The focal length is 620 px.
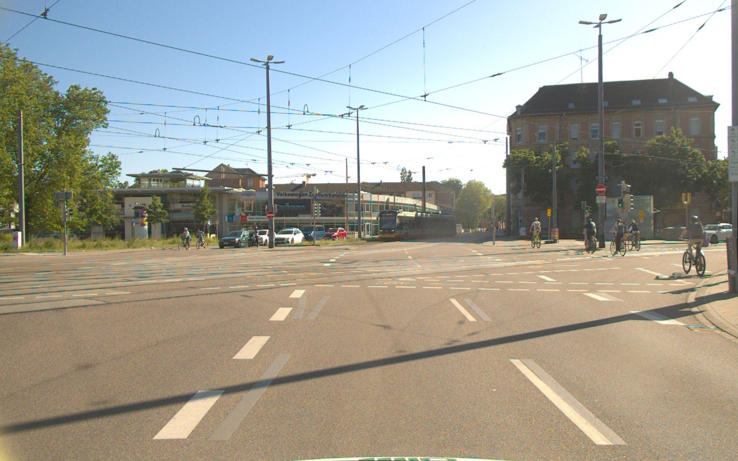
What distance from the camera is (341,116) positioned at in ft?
78.2

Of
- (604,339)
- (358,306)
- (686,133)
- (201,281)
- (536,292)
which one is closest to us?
(604,339)

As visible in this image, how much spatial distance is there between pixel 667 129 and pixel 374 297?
75.9 meters

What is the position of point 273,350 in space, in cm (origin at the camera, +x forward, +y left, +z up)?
(810, 133, -154)

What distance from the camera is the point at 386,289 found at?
15.2m

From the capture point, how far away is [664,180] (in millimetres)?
69685

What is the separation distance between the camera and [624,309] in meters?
12.2

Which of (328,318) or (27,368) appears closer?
(27,368)

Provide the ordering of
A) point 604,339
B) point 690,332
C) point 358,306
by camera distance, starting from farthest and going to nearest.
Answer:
point 358,306, point 690,332, point 604,339

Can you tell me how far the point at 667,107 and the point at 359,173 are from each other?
133 ft

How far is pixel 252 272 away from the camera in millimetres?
21191

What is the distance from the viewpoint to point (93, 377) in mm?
6647

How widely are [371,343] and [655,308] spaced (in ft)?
22.2

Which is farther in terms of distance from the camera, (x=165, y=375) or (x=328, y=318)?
(x=328, y=318)

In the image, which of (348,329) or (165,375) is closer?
(165,375)

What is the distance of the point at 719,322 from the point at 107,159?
7177cm

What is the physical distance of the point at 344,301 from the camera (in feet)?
43.2

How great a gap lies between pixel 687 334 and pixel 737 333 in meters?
0.83

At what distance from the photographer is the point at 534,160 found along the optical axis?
72.6 m

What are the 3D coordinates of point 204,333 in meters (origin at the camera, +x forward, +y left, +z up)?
(9.39, 2.58, -1.54)

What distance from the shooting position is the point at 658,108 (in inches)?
3087

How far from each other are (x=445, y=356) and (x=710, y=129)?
81.9 m

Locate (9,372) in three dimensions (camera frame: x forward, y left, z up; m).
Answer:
(6.88, 4.05, -1.54)
